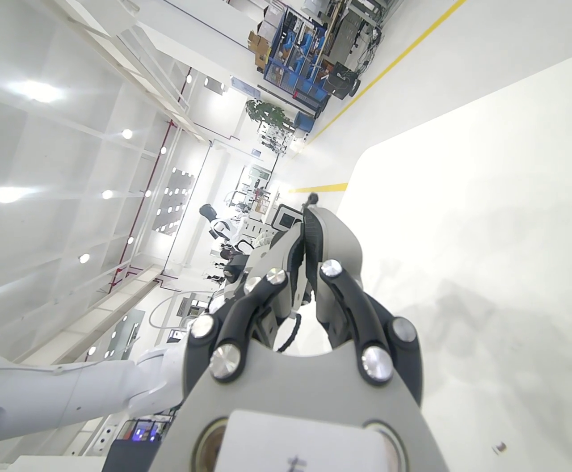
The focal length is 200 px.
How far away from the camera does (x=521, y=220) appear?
20.4cm

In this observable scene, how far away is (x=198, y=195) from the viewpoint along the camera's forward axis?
20.801 feet

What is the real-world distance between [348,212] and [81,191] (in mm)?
5733

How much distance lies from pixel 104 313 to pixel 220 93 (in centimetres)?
669.0

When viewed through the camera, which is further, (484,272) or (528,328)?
(484,272)

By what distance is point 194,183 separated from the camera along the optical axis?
20.665 ft

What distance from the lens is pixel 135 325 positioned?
17.778ft

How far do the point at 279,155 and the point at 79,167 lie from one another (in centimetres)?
443.7

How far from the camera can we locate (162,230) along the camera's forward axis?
614.1 centimetres

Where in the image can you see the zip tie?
(313, 197)

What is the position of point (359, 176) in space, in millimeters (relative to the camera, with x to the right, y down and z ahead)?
(162, -129, 577)

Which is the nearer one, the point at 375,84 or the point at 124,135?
the point at 375,84

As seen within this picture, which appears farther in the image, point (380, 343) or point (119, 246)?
point (119, 246)

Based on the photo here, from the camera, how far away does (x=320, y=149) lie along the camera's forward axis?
3729 millimetres

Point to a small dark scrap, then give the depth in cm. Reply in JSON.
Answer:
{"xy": [499, 447], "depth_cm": 16.0}

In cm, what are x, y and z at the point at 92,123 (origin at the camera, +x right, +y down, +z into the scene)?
(-410.3, -189.4, 387.7)

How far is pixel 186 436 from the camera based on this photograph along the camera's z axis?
1.73 inches

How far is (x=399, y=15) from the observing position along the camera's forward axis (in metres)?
2.546

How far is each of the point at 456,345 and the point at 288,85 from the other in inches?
200.18
